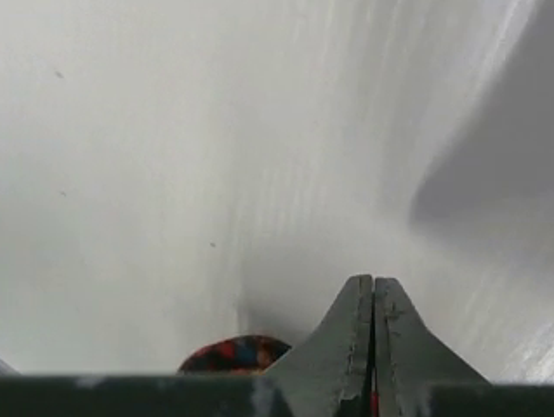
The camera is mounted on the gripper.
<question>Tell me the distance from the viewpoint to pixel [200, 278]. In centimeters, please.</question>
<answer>approx. 25.0 centimeters</answer>
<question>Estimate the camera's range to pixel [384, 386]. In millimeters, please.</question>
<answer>approx. 88 millimeters</answer>
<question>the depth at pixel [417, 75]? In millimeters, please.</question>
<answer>approx. 147 millimeters</answer>
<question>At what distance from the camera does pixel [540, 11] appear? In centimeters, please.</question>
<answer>approx. 12.2 centimeters</answer>
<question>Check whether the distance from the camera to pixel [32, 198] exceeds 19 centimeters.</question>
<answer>yep</answer>
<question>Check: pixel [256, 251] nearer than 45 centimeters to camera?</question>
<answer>yep</answer>
